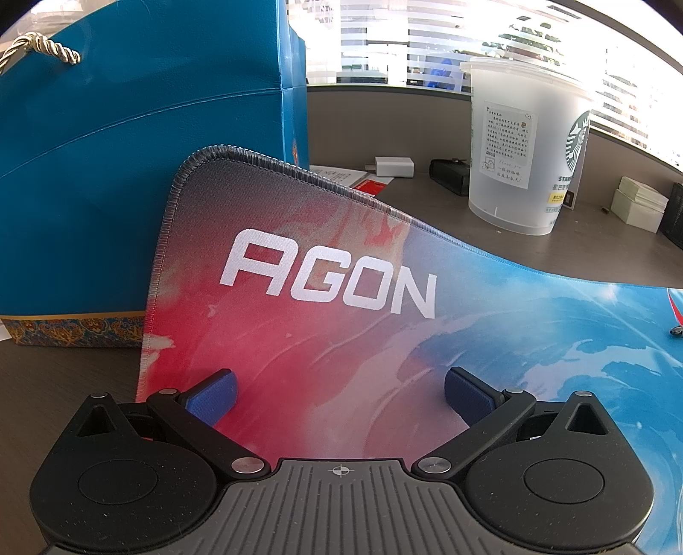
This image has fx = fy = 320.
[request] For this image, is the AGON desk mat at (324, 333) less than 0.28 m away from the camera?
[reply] Yes.
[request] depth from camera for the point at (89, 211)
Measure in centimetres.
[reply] Roughly 11.3 cm.
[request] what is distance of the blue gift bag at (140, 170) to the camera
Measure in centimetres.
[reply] Around 10.8 cm.
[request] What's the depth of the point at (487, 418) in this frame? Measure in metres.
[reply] 0.076 m.
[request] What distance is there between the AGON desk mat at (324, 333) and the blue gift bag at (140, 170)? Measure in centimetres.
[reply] Best guess: 12.2 cm.
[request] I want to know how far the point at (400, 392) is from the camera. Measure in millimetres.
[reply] It's about 150 mm away.
